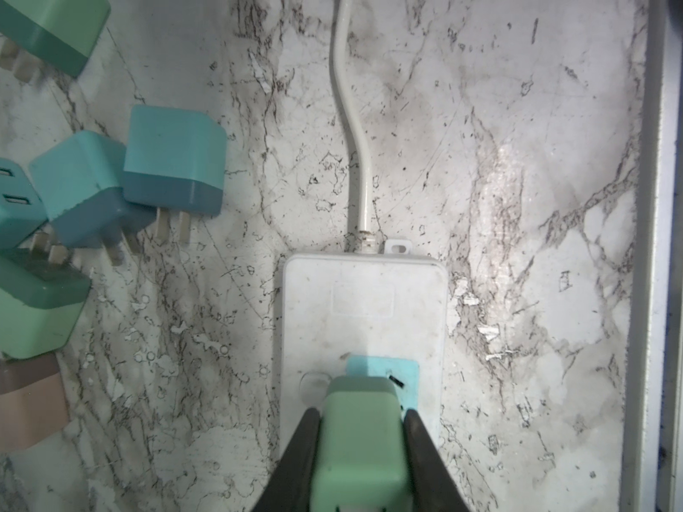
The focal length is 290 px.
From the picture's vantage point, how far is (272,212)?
0.553 ft

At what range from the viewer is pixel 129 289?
0.599 feet

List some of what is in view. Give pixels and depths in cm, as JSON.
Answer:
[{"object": "mint-green cube plug", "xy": [358, 443], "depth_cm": 7.7}]

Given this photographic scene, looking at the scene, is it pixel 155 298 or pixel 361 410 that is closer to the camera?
pixel 361 410

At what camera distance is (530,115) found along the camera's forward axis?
0.485 ft

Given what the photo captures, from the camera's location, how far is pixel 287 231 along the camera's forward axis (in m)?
0.168

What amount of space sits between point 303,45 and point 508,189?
0.135m

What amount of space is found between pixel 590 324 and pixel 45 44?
12.50 inches

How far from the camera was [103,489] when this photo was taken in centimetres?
19.1

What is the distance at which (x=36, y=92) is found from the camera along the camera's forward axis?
0.184 m

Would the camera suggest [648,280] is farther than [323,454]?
Yes

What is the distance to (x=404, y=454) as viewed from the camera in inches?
2.93

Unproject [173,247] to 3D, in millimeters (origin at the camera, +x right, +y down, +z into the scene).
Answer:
(-99, -5, 177)

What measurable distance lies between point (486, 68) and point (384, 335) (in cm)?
14.1

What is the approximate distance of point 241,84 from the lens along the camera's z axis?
16.8cm

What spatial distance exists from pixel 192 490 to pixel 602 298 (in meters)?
0.265

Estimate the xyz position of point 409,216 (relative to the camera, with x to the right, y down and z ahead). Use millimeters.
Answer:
(39, -21, 158)

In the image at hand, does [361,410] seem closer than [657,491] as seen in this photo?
Yes
